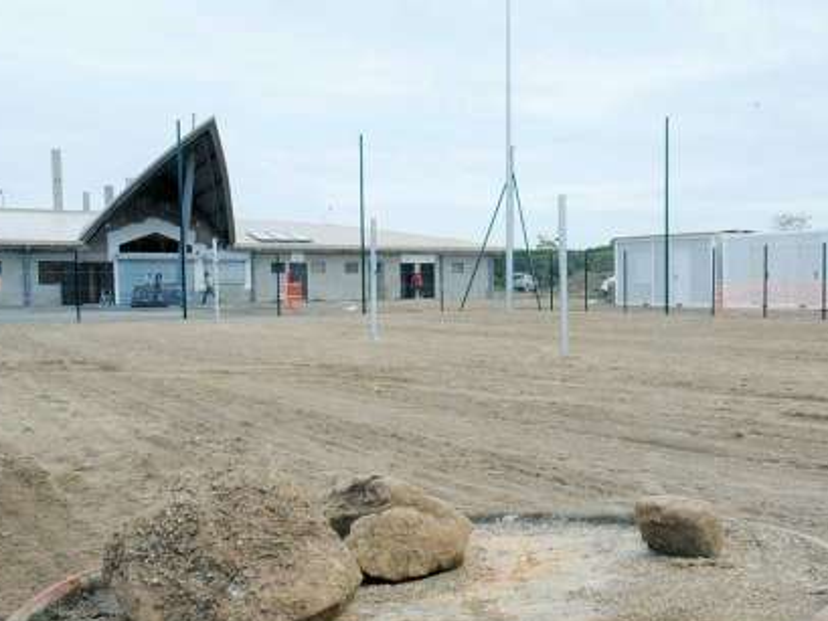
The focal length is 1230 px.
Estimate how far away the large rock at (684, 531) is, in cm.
427.7
